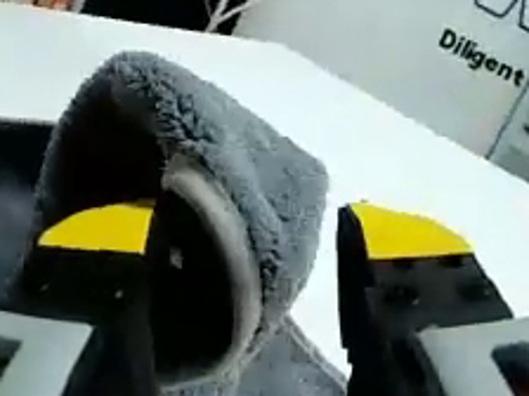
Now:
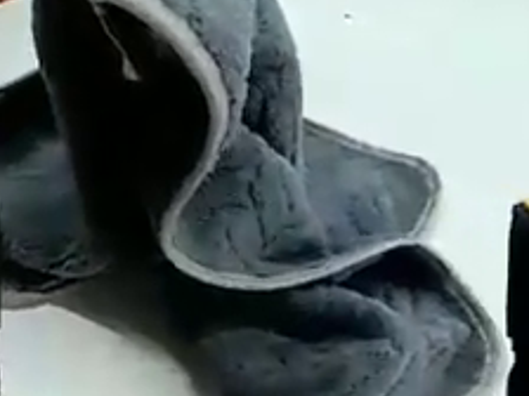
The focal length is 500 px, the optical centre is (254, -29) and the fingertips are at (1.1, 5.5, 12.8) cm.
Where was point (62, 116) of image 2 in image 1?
[46, 191]
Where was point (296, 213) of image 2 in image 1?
out of view
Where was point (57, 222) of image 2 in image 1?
out of view
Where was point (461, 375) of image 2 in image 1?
out of view
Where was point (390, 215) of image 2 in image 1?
out of view
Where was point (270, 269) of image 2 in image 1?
out of view
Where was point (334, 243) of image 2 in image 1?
out of view
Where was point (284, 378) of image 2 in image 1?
out of view
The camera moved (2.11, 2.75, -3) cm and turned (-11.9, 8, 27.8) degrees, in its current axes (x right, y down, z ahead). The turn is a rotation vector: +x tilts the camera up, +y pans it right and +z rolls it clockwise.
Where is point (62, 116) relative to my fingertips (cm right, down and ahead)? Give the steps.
Match in image 1: (46, 191)
Lens distortion: too large to triangulate
Depth: about 18.0 cm
Right of the camera: about -7.5 cm
Down from the camera: about 5.7 cm
Offset = (right, down, depth) - fingertips = (-7.5, 5.7, 18.0) - (1.1, 5.5, 12.8) = (-8.6, 0.2, 5.2) cm
Is that point where the fingertips would close? no
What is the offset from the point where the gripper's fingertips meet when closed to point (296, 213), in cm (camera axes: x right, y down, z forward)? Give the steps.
Match in image 1: out of view, so can't triangulate
Depth: about 19.6 cm
Right of the camera: about 1.8 cm
Down from the camera: about 10.4 cm
Offset = (right, down, depth) - fingertips = (1.8, 10.4, 19.6) - (1.1, 5.5, 12.8) = (0.7, 4.9, 6.8) cm
Is that point where the fingertips would close? no
